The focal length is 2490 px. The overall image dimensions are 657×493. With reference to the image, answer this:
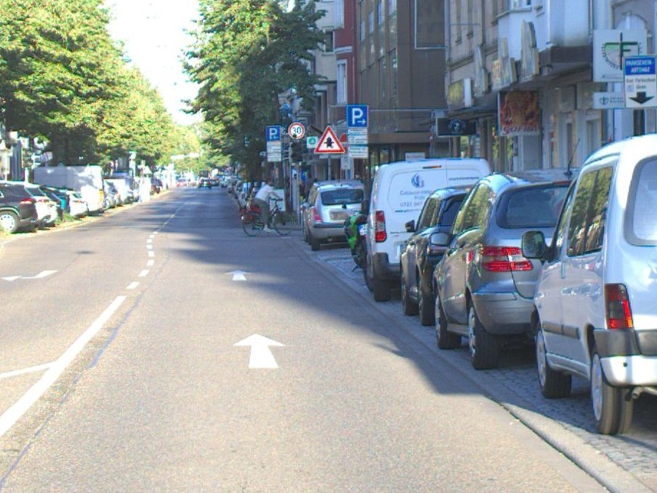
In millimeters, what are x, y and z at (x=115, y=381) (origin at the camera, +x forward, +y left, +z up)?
(19661, 1679, -1057)

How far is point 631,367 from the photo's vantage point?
14.4m

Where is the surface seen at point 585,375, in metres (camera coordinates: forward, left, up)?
(17.11, -1.76, -0.88)

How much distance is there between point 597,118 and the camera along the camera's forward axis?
45161 mm

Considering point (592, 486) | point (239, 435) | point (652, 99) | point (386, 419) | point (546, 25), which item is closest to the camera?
point (592, 486)

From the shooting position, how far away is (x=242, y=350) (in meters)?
23.6

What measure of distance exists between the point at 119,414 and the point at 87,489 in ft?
13.8

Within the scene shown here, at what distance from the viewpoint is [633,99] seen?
3749 centimetres

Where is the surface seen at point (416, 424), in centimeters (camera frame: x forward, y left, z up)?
(1650, -58, -117)

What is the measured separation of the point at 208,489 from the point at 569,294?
16.3 ft

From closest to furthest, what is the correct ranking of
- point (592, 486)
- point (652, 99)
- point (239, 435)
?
point (592, 486)
point (239, 435)
point (652, 99)

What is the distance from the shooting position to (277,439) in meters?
15.3

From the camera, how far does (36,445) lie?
14.7 meters

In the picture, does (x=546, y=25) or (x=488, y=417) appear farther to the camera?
(x=546, y=25)

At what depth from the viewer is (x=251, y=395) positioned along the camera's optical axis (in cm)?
1853

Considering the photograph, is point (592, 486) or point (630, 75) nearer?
point (592, 486)

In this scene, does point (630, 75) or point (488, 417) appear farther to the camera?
point (630, 75)

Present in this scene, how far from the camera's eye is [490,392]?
19053 millimetres

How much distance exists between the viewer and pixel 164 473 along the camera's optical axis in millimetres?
13450

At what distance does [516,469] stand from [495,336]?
642 centimetres

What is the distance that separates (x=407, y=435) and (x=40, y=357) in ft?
24.2

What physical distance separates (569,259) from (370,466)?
3.48 m

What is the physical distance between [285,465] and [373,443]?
1.35 meters
